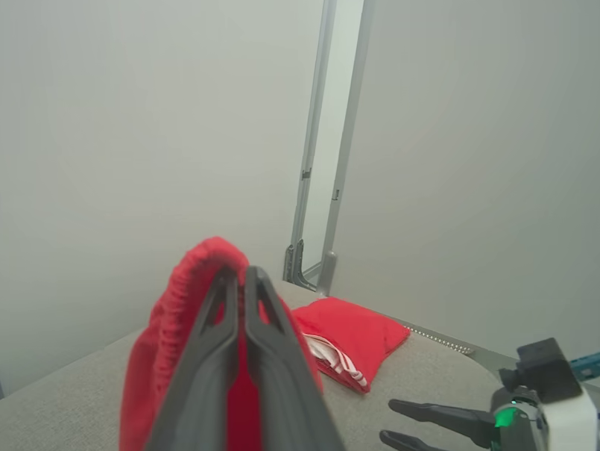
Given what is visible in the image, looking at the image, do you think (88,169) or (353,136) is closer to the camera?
(88,169)

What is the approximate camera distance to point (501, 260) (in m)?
1.03

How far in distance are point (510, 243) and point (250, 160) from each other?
0.72m

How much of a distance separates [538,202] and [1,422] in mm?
1128

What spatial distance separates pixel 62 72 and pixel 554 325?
1241mm

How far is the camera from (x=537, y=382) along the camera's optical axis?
11.10 inches

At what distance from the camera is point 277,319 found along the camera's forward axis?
0.09 metres

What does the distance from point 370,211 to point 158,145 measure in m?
0.68

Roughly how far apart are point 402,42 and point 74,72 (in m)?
0.81

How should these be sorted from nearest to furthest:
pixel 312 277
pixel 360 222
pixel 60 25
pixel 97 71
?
1. pixel 60 25
2. pixel 97 71
3. pixel 360 222
4. pixel 312 277

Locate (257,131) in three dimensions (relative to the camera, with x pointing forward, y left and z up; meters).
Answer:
(1.029, 0.120, 0.261)

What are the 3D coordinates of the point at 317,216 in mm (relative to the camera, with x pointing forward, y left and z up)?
(1339, -60, 31)

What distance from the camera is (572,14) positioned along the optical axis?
0.85 metres

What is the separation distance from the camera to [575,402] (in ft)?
0.87

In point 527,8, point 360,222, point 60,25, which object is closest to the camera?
point 60,25

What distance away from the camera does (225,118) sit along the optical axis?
917 mm

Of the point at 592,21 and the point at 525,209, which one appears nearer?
the point at 592,21

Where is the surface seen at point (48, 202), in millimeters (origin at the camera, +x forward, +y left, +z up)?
(605, 452, 43)

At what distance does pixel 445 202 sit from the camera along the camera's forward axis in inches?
42.02

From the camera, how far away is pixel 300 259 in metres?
1.41

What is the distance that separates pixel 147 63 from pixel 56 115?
0.21 metres

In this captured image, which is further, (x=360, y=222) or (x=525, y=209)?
(x=360, y=222)

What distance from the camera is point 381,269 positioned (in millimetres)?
1210
